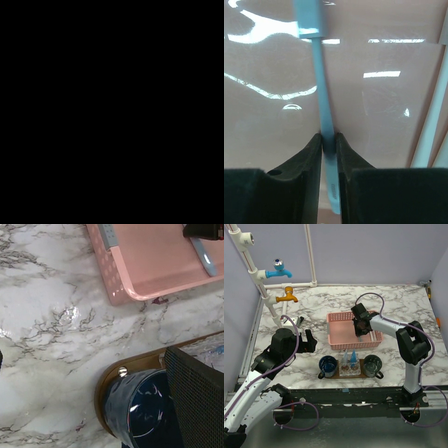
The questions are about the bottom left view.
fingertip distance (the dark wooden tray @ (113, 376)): 19.0 centimetres
